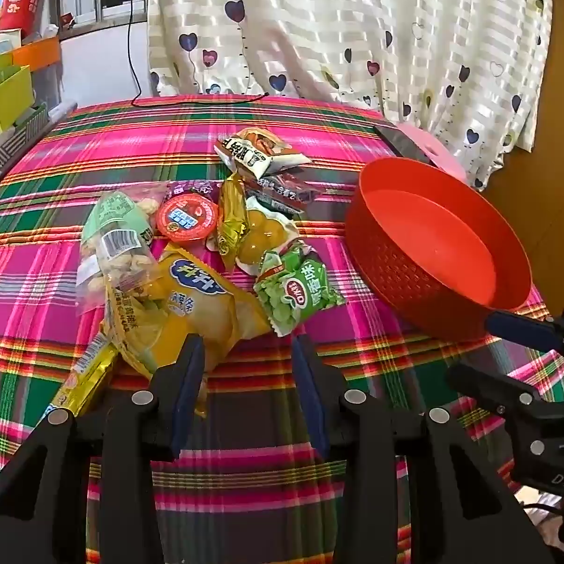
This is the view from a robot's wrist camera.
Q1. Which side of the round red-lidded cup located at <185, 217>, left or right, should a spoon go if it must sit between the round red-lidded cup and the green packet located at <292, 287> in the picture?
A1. Right

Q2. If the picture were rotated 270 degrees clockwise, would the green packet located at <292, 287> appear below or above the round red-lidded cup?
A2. Above

